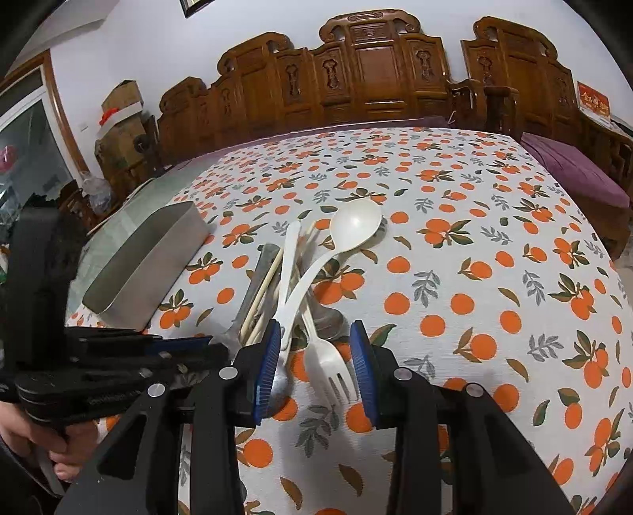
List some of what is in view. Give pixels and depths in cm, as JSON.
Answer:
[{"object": "white plastic fork", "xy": [330, 369], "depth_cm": 14.0}]

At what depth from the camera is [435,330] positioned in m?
0.16

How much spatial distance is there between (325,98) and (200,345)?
130.8cm

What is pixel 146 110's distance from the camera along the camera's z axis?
145.7 centimetres

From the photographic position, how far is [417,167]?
0.34 meters

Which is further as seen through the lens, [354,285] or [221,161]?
[221,161]

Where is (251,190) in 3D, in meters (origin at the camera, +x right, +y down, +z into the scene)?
(-0.114, -0.138, 0.413)

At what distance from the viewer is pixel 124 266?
29.7 cm

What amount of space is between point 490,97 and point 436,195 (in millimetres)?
693

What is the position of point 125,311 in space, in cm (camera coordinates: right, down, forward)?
(-20.8, 4.8, 20.6)

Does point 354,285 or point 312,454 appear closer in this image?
point 312,454

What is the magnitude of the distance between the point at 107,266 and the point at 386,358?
1.261 ft

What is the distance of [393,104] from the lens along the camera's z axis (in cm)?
95.4

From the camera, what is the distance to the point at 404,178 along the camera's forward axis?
0.32 metres

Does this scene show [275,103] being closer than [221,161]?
No

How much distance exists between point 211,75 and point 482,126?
1634 millimetres

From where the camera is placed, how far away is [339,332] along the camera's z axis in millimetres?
175

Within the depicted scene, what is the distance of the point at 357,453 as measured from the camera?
0.371 ft
